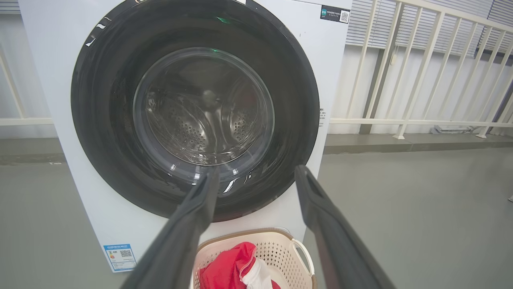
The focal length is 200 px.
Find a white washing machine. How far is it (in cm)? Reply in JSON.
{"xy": [189, 82], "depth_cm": 41.3}
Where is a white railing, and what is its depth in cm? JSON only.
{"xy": [451, 113], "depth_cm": 163.8}
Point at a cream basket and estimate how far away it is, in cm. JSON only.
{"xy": [277, 244], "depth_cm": 56.4}
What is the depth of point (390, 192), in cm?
100.6
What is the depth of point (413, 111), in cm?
157.9
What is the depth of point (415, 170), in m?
1.234
